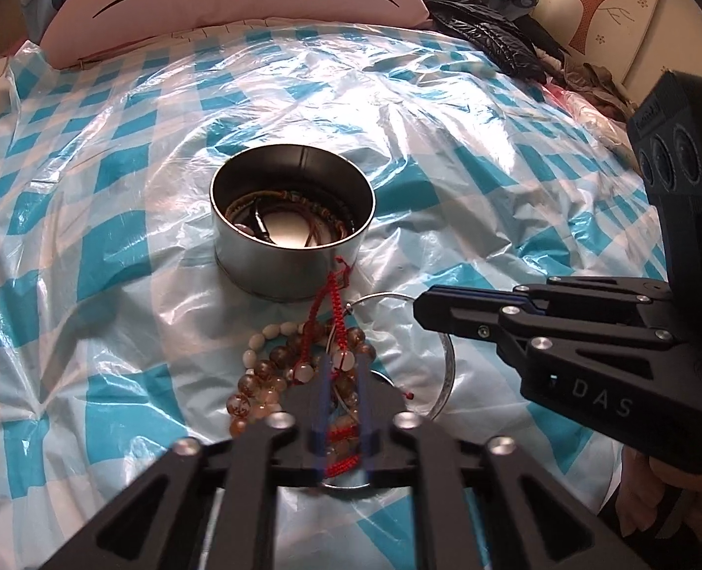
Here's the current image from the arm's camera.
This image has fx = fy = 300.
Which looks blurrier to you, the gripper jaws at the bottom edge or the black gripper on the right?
The gripper jaws at the bottom edge look blurrier.
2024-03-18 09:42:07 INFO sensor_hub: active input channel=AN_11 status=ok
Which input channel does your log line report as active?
The log line reports AN_11 as the active input channel.
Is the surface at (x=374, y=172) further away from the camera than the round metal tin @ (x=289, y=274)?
yep
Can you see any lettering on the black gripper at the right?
Yes, it reads DAS.
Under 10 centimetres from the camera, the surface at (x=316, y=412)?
yep
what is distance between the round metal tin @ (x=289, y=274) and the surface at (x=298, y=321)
That's roughly 3.0 centimetres.
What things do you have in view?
A metal tin, beaded and red cord bracelets, a silver-coloured hoop, a checked plastic sheet, black grippers, part of a hand and dark bundled fabric.
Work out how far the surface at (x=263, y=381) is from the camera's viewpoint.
14.0 centimetres, roughly.
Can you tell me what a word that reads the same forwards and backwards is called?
A word that reads the same in both directions is called a palindrome.
